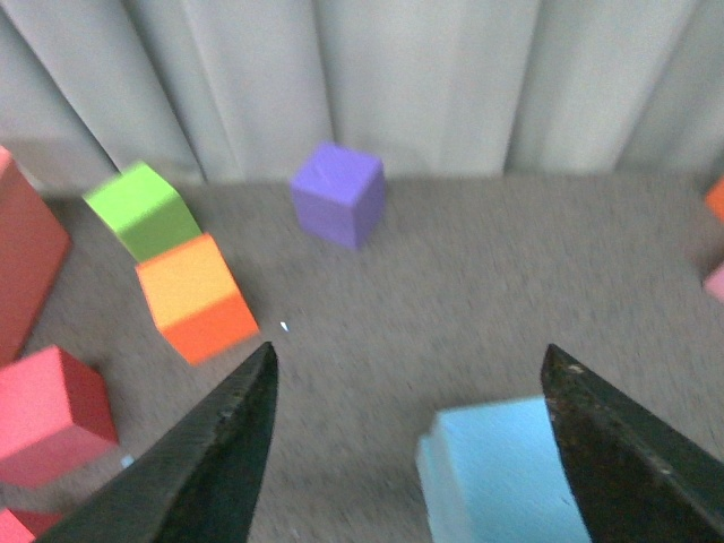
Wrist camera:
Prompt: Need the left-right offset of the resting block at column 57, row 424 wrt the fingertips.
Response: 19.0cm left.

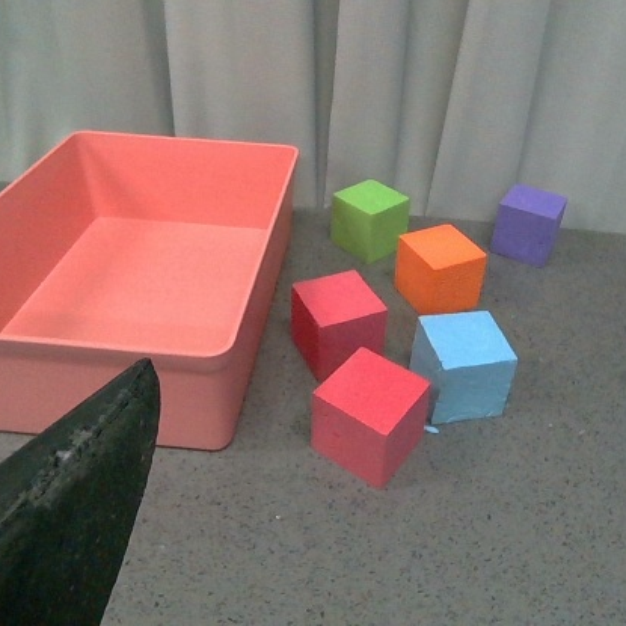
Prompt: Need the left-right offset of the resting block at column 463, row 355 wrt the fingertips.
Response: 7.5cm right.

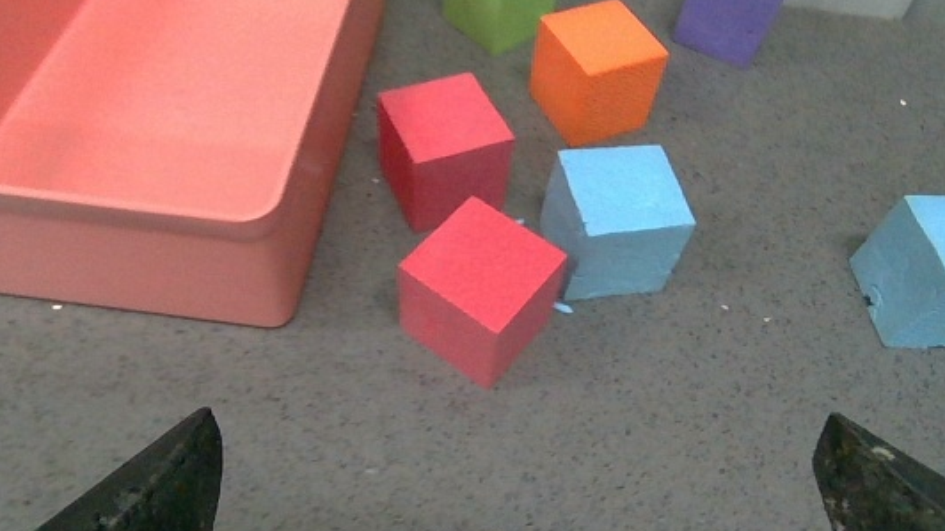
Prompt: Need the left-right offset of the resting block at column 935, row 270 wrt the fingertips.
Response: 24.0cm right.

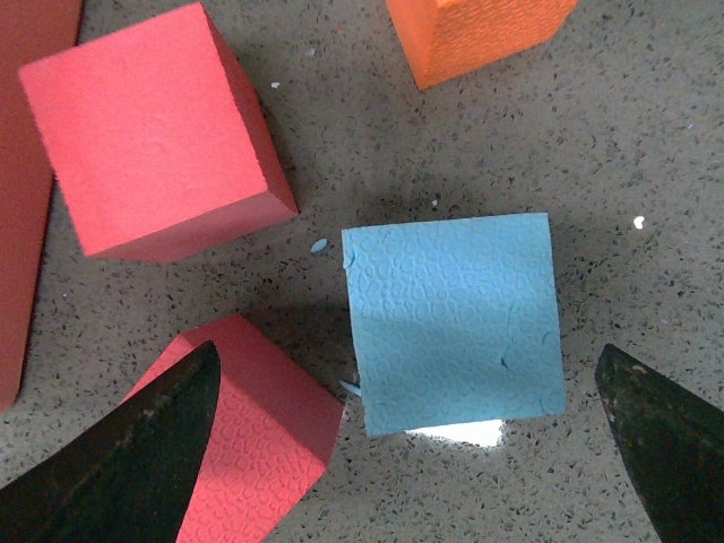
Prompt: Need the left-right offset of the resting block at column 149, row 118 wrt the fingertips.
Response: 6.9cm left.

